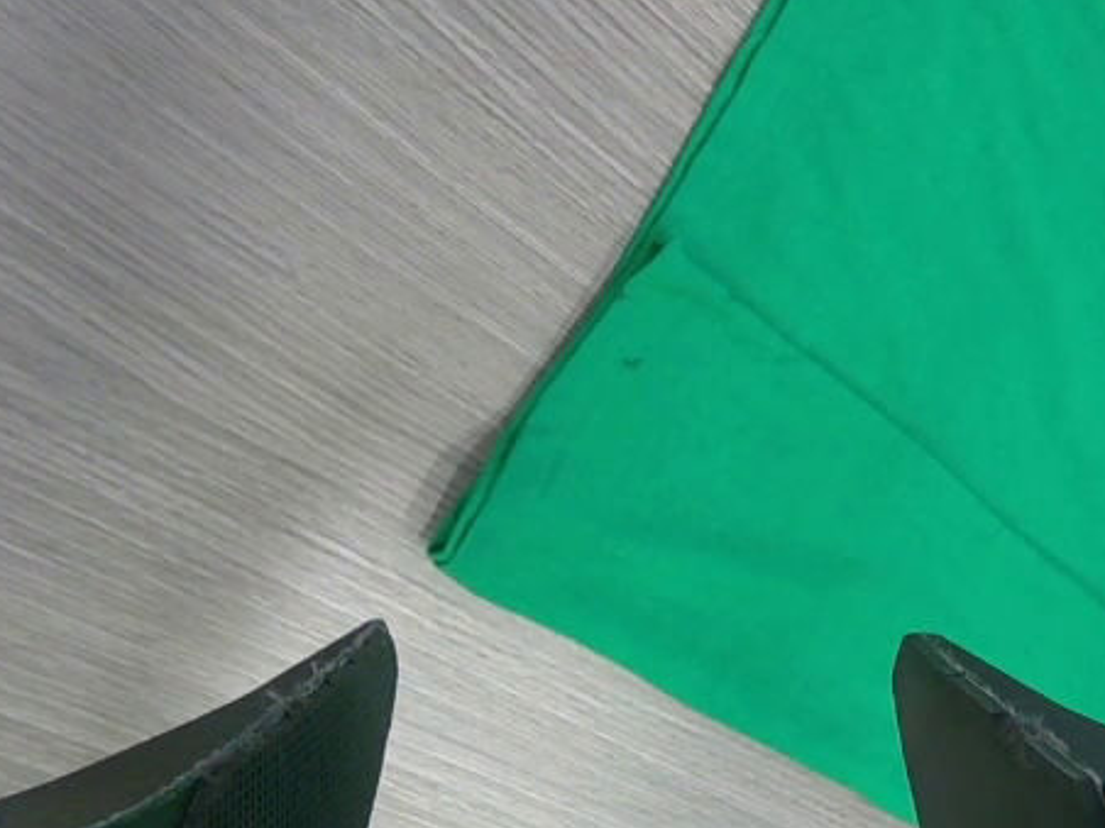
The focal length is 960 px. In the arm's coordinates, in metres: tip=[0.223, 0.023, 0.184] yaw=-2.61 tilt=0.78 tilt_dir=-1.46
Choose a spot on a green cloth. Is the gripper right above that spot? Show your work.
Green cloth: at (957, 352)
Where the gripper would land: (453, 491)
Gap right in the picture ≈ 0.191 m
Gap up in the picture ≈ 0.043 m
Picture right, in the arm's axes = (cos(yaw), sin(yaw)) = (cos(-2.61), sin(-2.61)) = (-0.862, -0.507)
Picture up, in the arm's axes = (-sin(yaw), cos(yaw)) = (0.507, -0.862)
Move = gap right * picture right + gap up * picture up = 0.191 * (-0.862, -0.507) + 0.043 * (0.507, -0.862) = (-0.143, -0.134) m
Target = tip + move = (0.223, 0.023) + (-0.143, -0.134) = (0.080, -0.111) m
Distance to move = sqrt((-0.143)^2 + (-0.134)^2) = 0.196 m
Lined up (within 0.02 m)? 0.196 >= 0.02, so no
